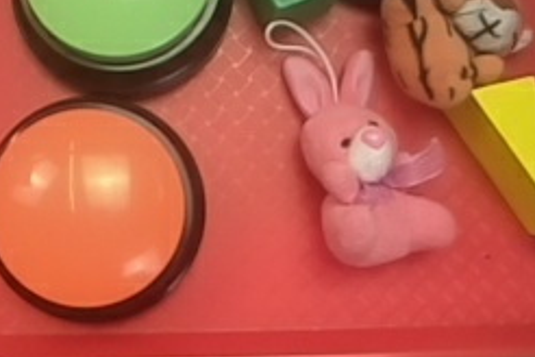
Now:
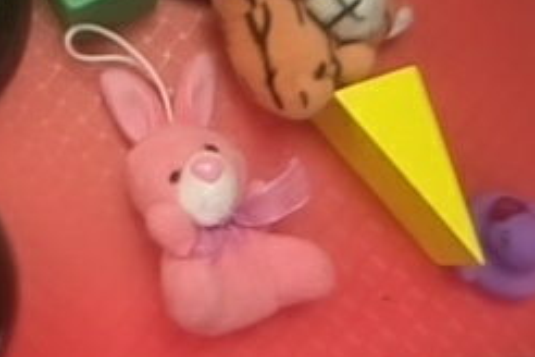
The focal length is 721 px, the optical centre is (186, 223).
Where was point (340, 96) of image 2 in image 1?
[475, 94]
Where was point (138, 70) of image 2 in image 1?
[314, 59]
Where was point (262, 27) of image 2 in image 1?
[419, 35]
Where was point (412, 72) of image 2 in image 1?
[531, 81]
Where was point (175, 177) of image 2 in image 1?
[346, 143]
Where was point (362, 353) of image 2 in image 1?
[464, 297]
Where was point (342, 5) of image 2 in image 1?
[484, 24]
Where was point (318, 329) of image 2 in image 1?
[432, 275]
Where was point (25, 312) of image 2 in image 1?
[207, 238]
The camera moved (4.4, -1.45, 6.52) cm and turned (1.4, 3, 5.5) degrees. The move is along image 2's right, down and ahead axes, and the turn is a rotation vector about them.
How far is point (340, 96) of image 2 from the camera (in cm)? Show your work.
Same point in image 1: (475, 94)
Lens distortion: small
Without the rotation = (475, 94) rotated by (-1.4, -3, -5.5) degrees = (419, 90)
Disparity in x = 419 - 340 = 79 px
Pixels from centre = 419 - 186 = 233 px
Depth = (focal length × move right - pixels from centre × move ahead) / disparity = (721 × 4.4 - 233 × 6.52) / 79 = (3172.4 - 1519.16) / 79 = 1653.24 / 79 = 20.9 cm
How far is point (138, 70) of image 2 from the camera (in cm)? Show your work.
Same point in image 1: (314, 59)
Lens distortion: small
Without the rotation = (314, 59) rotated by (-1.4, -3, -5.5) degrees = (260, 69)
Disparity in x = 260 - 138 = 122 px
Pixels from centre = 260 - 186 = 74 px
Depth = (focal length × move right - pixels from centre × move ahead) / disparity = (721 × 4.4 - 74 × 6.52) / 122 = (3172.4 - 482.48) / 122 = 2689.92 / 122 = 22.0 cm
